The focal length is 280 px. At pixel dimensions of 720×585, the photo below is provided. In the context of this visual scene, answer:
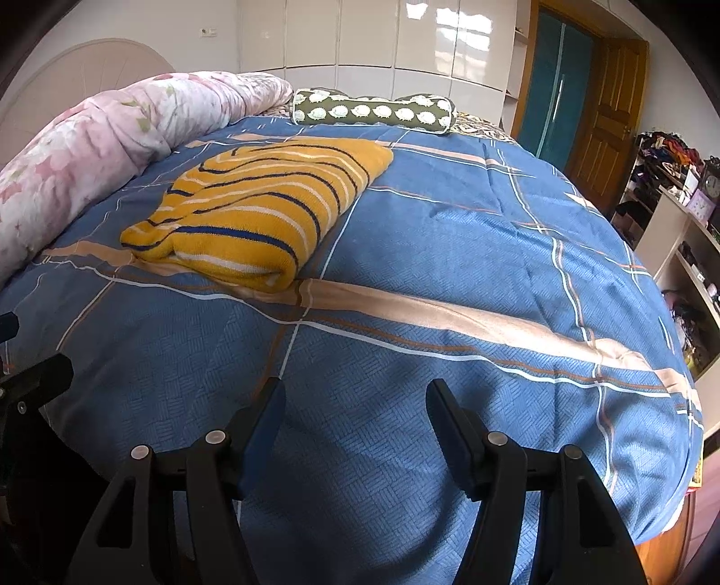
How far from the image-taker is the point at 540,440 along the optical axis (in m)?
0.12

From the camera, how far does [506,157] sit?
473mm

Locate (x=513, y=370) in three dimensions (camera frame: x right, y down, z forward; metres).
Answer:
(0.099, 0.038, 0.151)

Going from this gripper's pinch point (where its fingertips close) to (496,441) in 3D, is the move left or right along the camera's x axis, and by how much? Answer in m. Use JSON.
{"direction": "right", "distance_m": 0.042}

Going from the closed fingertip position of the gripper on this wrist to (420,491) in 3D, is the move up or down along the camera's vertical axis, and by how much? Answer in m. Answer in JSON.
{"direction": "down", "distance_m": 0.052}

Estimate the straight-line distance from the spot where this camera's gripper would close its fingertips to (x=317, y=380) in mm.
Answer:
28

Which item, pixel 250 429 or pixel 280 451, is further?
pixel 280 451

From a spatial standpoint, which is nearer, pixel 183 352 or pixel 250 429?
pixel 250 429

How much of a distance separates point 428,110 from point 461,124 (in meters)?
0.38

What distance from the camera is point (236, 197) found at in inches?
7.93

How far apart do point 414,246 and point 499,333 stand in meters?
0.11

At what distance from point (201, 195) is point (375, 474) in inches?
10.63

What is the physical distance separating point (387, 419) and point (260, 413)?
73 millimetres

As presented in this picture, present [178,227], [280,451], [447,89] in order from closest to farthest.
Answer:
[280,451]
[178,227]
[447,89]

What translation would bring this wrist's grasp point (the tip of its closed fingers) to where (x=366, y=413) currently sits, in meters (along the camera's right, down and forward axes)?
(0.005, 0.018, 0.008)

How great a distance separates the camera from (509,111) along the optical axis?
1.84 meters

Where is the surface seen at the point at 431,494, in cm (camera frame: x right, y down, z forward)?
(3.7, 9.1, 11.0)

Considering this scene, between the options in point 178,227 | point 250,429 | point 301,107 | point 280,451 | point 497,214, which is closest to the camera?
point 250,429

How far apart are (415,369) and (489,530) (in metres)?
0.12

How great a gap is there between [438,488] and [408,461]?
21 mm

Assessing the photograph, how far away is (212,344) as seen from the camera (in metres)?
0.15

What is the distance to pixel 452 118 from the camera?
54.4 cm

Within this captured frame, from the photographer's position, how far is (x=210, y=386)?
0.14 meters

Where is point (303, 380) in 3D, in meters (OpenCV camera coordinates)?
(-0.028, 0.039, 0.146)

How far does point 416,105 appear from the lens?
1.727 ft

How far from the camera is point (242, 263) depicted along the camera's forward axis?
16.3 centimetres

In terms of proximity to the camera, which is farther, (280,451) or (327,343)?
(327,343)
